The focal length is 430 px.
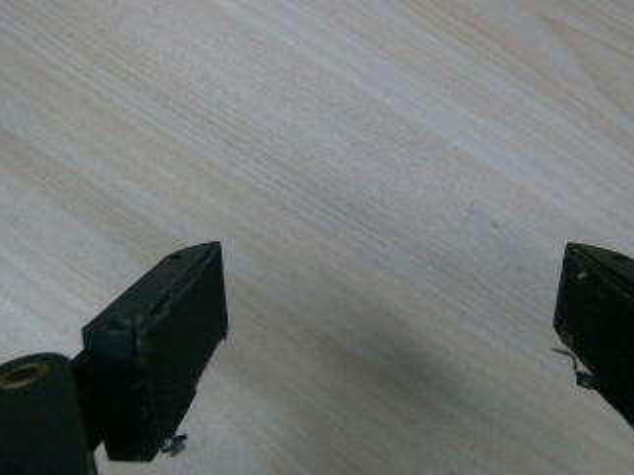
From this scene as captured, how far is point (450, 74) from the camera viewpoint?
0.523 feet

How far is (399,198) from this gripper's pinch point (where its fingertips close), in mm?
45

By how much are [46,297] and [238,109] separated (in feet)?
0.287

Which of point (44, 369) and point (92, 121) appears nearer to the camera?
point (44, 369)

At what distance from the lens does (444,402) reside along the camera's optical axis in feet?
0.439

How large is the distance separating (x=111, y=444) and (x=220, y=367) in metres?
0.067

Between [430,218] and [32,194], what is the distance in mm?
133

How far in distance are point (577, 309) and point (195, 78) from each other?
142 mm

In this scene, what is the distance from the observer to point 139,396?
2.66 inches

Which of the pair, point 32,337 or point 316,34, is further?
point 316,34

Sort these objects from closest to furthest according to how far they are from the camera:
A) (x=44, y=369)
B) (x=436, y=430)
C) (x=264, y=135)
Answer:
(x=44, y=369) → (x=436, y=430) → (x=264, y=135)

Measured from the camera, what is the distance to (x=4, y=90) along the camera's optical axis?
0.517 ft

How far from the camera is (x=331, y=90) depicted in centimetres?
15.8

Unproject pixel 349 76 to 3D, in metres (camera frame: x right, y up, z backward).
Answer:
(0.012, 0.060, -0.159)

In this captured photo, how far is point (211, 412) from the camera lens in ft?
0.440

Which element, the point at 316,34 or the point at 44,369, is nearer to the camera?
the point at 44,369

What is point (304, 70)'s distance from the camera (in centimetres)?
15.9

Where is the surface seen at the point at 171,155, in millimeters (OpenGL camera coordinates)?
(-50, 28, -152)

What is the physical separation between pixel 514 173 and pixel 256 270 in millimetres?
98

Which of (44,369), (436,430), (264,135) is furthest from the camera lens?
(264,135)

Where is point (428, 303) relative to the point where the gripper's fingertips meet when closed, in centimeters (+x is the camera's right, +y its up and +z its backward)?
(1.9, -1.4, -3.0)

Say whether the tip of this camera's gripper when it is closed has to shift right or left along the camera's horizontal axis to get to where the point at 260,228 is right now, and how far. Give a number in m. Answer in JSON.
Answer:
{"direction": "left", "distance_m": 0.037}

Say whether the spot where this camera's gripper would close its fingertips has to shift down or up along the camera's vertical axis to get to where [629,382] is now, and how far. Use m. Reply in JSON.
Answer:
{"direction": "down", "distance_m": 0.017}

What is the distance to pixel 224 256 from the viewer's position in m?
0.145

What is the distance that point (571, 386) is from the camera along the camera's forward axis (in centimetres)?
13.5

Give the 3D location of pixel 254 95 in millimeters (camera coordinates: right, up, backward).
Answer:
(-22, 51, -157)
